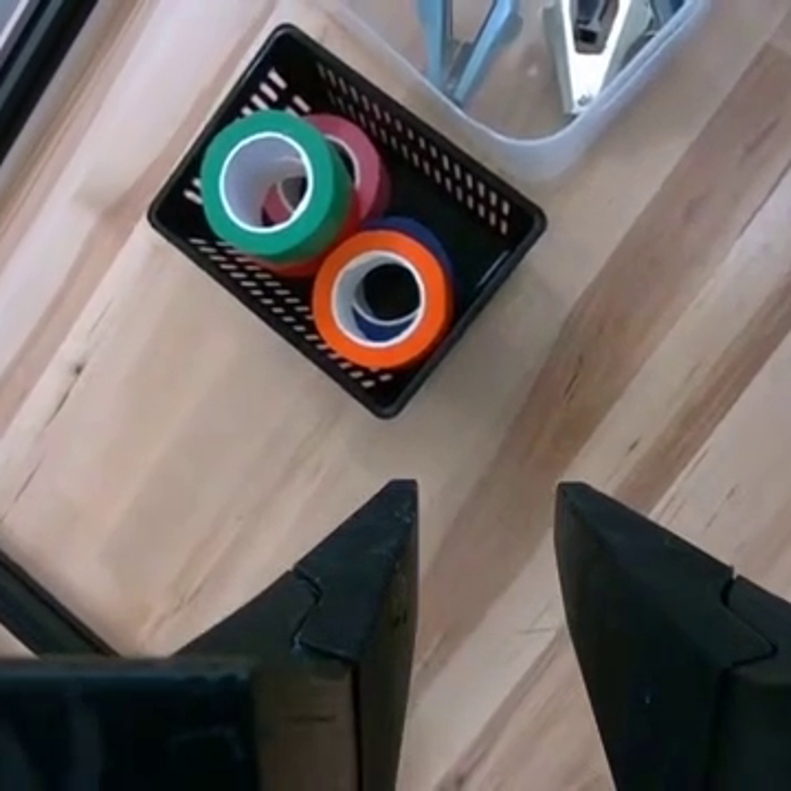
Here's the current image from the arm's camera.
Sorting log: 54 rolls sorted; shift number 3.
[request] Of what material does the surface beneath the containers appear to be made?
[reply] Wood, or a wood-look material
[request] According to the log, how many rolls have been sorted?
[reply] The log states that 54 rolls have been sorted.
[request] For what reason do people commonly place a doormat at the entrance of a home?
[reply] A doormat allows people to wipe dirt and moisture from their shoes before entering.
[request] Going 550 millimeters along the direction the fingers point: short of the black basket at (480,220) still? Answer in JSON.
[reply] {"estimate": false}
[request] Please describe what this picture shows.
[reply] A gripper with two dark jaws is positioned above a light wood-grain surface, on which stand a black basket of colourful tape rolls and a translucent container holding light blue and whitish metallic items.
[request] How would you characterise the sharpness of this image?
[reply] The image is somewhat soft, with fine details slightly blurred.
